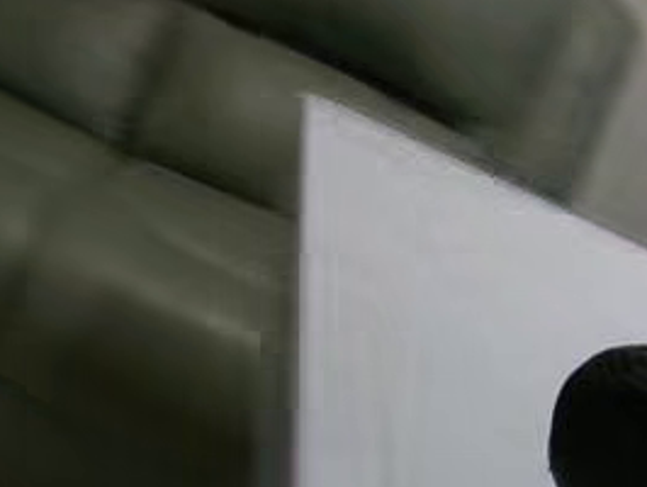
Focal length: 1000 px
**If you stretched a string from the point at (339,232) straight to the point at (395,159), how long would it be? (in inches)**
About 6.8 in, straight-line.

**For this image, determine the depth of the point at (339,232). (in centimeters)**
53.9 cm or so.

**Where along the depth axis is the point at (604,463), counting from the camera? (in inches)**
Approximately 3.9 in.

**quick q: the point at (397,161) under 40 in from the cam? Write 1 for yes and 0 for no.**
1

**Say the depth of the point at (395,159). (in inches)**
Maybe 27.5 in.

